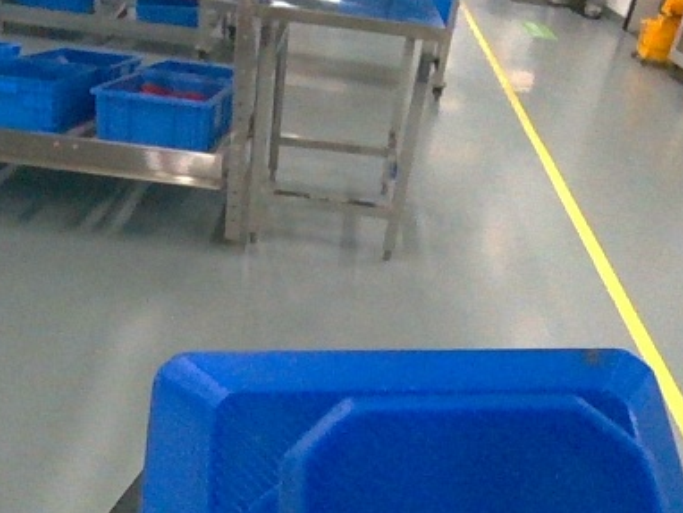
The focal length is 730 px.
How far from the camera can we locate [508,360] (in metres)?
0.07

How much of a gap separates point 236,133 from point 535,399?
2261mm

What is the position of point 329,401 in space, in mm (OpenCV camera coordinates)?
(-1, 13, 64)

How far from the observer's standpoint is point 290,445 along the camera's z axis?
0.06 meters

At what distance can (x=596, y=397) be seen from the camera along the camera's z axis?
2.61 inches

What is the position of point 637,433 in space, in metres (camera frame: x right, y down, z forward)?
(0.026, 0.016, 0.065)

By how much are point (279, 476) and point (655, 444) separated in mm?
34

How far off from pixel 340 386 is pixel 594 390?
0.077 feet

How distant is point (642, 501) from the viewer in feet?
0.20

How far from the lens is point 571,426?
0.06 m

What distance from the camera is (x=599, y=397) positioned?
0.07 m

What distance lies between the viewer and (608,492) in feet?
0.20

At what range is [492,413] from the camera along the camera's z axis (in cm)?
6.3

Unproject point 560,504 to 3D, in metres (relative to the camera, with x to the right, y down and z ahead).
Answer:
(0.019, 0.022, 0.062)

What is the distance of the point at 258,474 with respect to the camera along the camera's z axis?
6.4 cm
